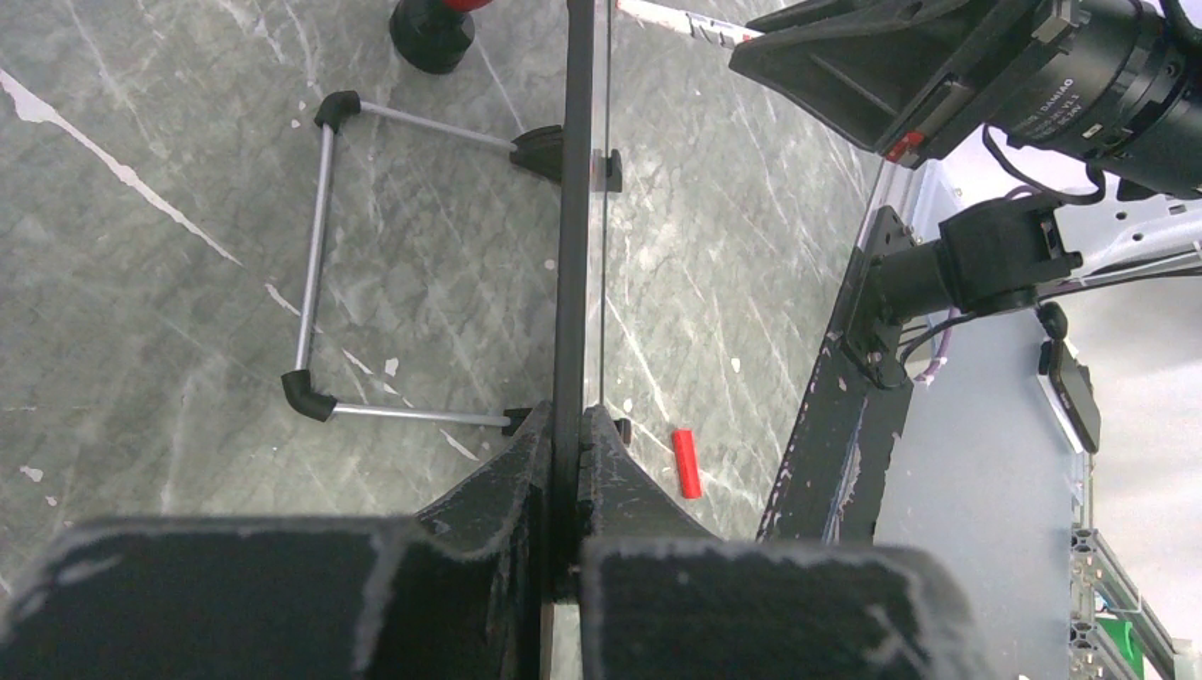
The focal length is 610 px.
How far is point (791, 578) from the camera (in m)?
0.03
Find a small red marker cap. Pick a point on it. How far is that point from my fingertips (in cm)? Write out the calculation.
Where the fingertips would meet: at (574, 415), depth ≈ 14.9 cm
Small red marker cap: at (682, 438), depth ≈ 37.7 cm
Ahead = object depth - fingertip depth = 37.7 - 14.9 = 22.8 cm
Right of the fingertips ≈ 5.7 cm
Down from the fingertips ≈ 4.1 cm
Straight-line distance = √(ahead² + right² + down²) = √(22.8² + 5.7² + 4.1²) = 23.9 cm
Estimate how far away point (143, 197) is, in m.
0.24
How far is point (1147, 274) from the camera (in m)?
0.42
